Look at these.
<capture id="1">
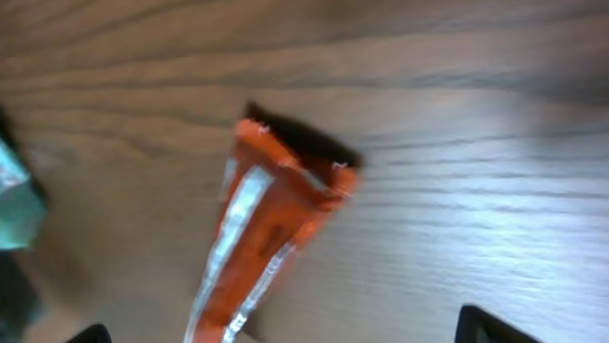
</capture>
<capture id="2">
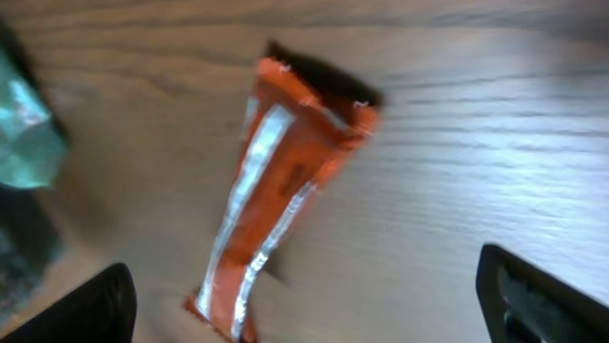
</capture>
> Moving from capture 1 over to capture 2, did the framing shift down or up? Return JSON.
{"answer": "down"}
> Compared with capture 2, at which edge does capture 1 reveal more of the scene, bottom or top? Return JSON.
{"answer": "top"}
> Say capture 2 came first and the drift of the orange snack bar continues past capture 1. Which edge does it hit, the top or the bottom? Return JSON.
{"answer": "the bottom"}
